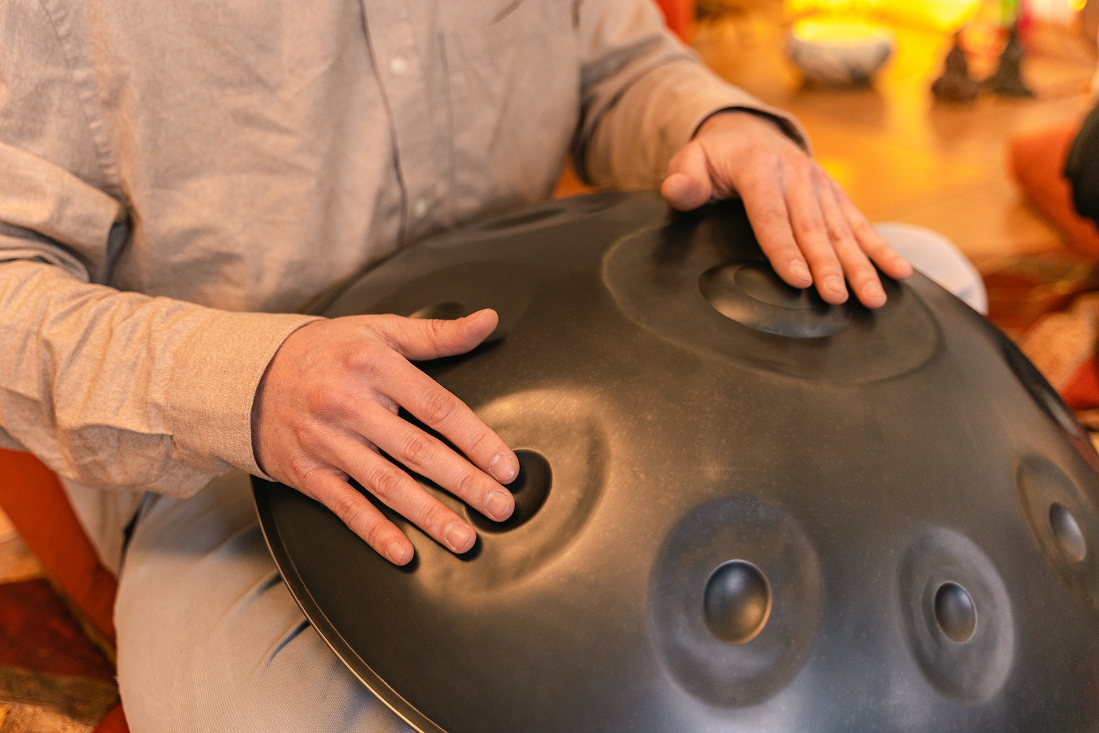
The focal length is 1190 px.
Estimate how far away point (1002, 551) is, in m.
0.721
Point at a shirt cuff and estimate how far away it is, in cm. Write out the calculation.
Position in the image: (225, 381)
Edge pixels: (197, 454), (254, 313)
Apparent size = √((254 - 197)² + (454 - 313)²) = 152 px
Physical size ≈ 10.0 cm
Distance from the camera = focal length × physical size / apparent size = 1190 × 10.0 / 152 = 78.3 cm
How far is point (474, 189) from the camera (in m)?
1.052
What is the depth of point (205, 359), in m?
0.785
